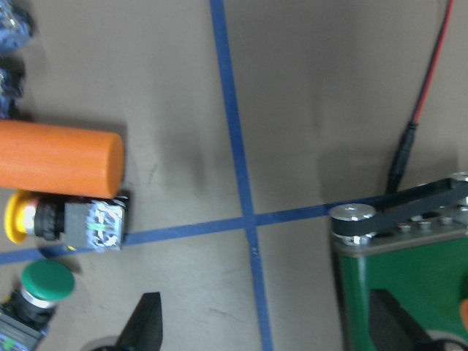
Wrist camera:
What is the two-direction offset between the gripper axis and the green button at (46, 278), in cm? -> Move 15.4 centimetres left and 2.8 centimetres down.
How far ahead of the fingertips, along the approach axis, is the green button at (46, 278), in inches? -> About 3.4 inches along the axis.
